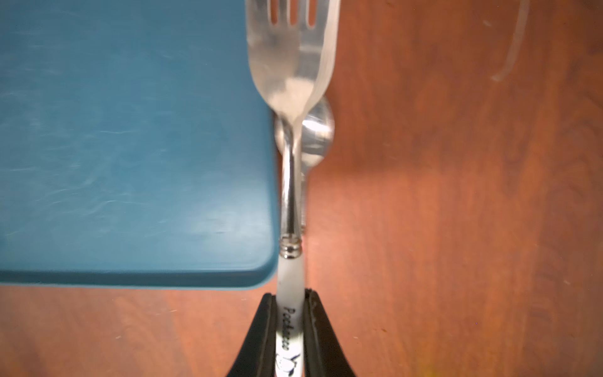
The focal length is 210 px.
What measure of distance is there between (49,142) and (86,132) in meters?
0.04

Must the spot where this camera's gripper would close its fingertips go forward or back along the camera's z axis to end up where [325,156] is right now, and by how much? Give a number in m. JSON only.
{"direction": "forward", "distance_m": 0.053}

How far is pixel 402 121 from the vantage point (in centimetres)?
13.7

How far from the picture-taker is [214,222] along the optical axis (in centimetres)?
16.8

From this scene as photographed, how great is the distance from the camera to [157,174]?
163 millimetres

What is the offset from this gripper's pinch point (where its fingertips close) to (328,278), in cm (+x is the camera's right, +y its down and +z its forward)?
(2.9, 1.9, 7.6)

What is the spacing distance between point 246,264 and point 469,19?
8.30 inches

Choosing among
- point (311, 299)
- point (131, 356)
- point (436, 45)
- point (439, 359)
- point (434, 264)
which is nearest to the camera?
point (311, 299)

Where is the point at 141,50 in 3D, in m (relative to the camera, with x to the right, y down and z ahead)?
(-0.102, -0.085, 0.143)

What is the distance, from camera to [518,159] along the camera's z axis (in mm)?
136

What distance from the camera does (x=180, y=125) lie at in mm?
152

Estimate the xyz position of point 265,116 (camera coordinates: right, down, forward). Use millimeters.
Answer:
(-18, -44, 143)

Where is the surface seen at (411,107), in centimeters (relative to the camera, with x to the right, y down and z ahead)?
(7.7, -4.6, 13.5)

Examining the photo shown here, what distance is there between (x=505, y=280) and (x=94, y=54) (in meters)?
0.33

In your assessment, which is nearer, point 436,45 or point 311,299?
point 311,299

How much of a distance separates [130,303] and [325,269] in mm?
193

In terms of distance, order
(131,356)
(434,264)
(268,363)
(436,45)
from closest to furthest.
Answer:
(268,363) → (436,45) → (434,264) → (131,356)

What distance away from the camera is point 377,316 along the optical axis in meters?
0.17

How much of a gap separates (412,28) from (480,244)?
0.14m

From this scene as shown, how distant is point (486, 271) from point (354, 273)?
9.5 centimetres

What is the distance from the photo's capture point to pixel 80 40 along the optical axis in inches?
5.72

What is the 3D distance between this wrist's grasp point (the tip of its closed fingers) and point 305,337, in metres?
0.02

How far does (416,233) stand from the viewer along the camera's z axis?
6.06 inches

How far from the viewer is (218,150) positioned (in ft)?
0.50

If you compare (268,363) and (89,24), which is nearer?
(268,363)

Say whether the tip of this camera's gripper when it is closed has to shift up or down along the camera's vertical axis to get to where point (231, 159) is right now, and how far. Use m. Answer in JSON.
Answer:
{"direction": "up", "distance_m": 0.068}

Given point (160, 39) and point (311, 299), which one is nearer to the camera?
point (311, 299)
